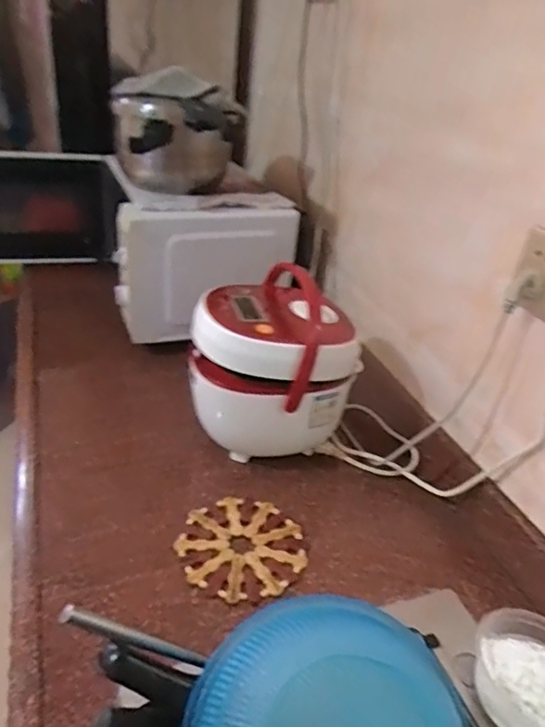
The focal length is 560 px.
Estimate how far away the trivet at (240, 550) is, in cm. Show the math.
Edges: (173, 549), (307, 549)
Physical size ≈ 17.1 cm
Size in the image = 307 - 173 = 134 px
Depth = focal length × physical size / size in the image = 560 × 17.1 / 134 = 71.5 cm
